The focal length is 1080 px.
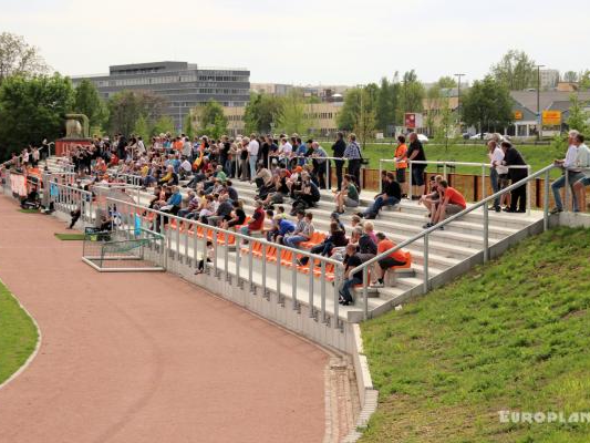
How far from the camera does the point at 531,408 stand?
1174cm

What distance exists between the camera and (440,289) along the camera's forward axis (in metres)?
18.8

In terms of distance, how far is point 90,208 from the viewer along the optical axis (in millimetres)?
40156

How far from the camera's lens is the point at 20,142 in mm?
79561

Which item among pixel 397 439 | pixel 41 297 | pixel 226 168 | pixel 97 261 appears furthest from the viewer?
pixel 226 168

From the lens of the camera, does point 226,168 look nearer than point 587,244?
No

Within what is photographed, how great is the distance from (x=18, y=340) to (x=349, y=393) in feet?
22.1

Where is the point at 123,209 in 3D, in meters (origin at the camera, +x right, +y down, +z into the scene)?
(-5.39, -0.36, 33.93)

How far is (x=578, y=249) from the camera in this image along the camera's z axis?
1736 cm

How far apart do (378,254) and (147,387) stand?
5545mm

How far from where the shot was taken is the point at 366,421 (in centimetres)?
1322

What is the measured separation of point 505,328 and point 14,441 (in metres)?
6.80

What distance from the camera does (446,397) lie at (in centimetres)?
1335

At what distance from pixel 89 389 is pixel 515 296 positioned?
6.55 metres

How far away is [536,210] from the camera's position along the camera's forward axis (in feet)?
64.0

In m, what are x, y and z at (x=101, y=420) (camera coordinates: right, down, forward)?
(-2.56, 2.62, 14.26)

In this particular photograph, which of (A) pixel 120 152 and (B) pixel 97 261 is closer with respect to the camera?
(B) pixel 97 261

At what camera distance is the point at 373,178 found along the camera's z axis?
31407 millimetres

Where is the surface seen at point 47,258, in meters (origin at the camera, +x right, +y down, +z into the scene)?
(-7.36, 1.10, 32.06)

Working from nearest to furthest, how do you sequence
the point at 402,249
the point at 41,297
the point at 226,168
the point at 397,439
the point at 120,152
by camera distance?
1. the point at 397,439
2. the point at 402,249
3. the point at 41,297
4. the point at 226,168
5. the point at 120,152

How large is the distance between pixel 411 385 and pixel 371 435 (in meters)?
1.71

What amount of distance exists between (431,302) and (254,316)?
17.9ft

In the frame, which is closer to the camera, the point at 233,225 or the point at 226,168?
the point at 233,225
